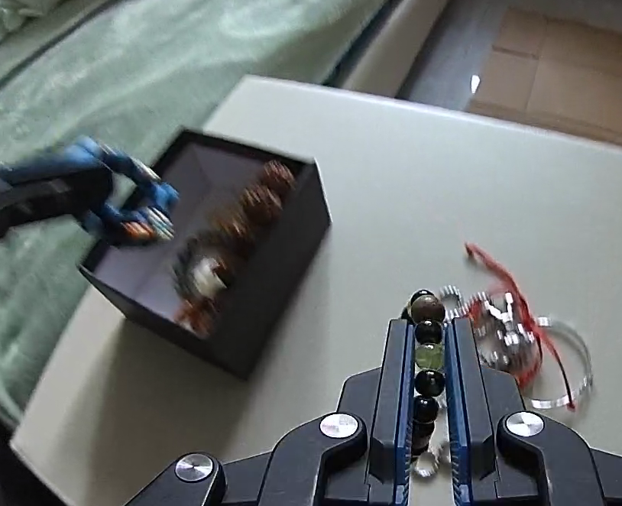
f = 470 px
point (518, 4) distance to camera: 45 in
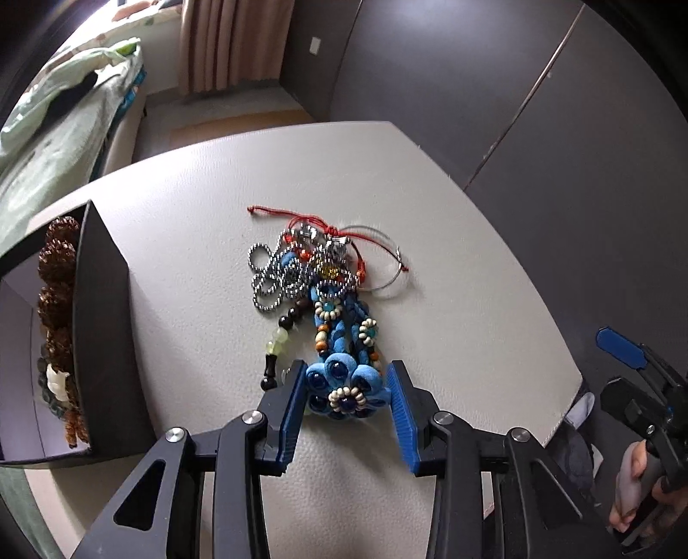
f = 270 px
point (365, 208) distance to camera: 7 in
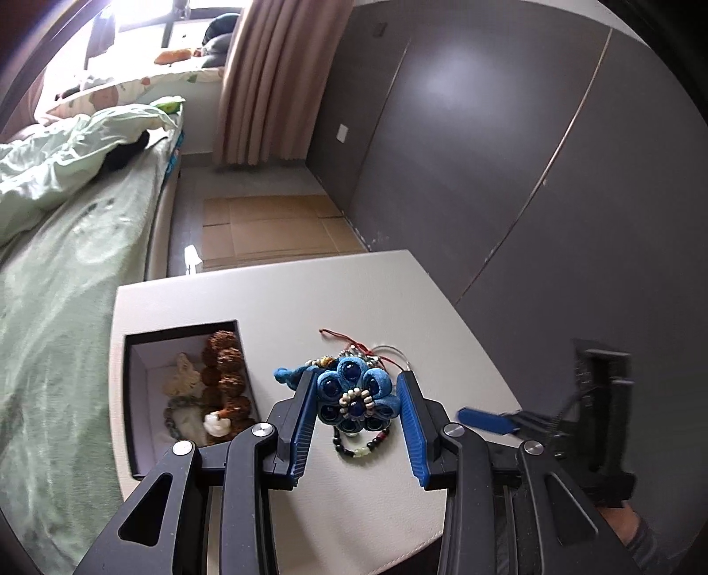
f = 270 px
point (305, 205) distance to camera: 51 in
